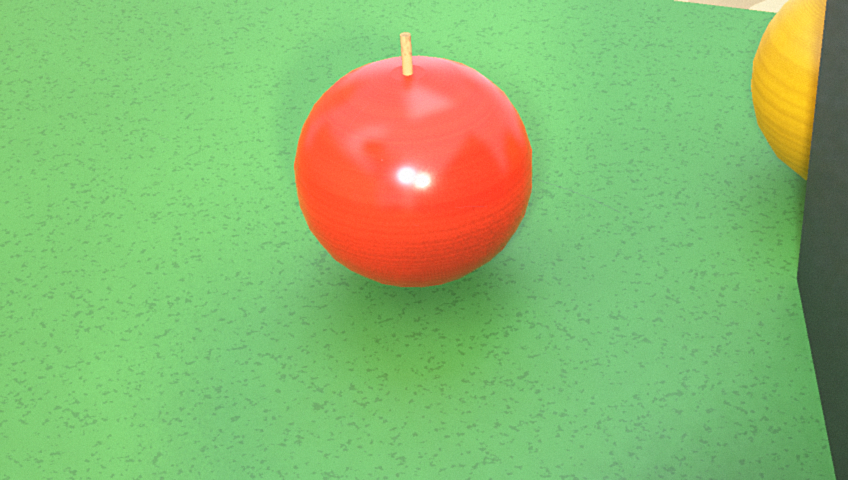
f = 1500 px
Prompt: In this picture, how far from the camera is the point at (x=755, y=75)?
Response: Approximately 39.9 cm.

Prompt: Give the 3D distance separating the point at (x=755, y=75) and the point at (x=274, y=443).
Response: Approximately 16.4 cm.

Prompt: So how far is the point at (x=346, y=180) from the point at (x=812, y=330)?
Response: Approximately 11.4 cm.

Prompt: Could you tell me how far apart the point at (x=443, y=268) and the point at (x=190, y=474) really are?
Response: Approximately 7.9 cm.

